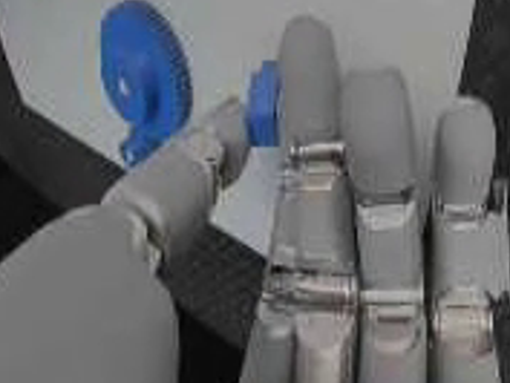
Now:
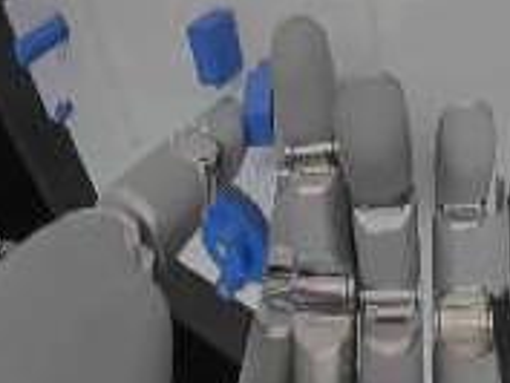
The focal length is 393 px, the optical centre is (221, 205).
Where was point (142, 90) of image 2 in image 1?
out of view
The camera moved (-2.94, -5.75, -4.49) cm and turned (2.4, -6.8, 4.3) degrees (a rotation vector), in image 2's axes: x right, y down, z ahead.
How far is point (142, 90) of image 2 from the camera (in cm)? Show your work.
In image 1: out of view, so can't triangulate
Depth by eye: about 23.8 cm
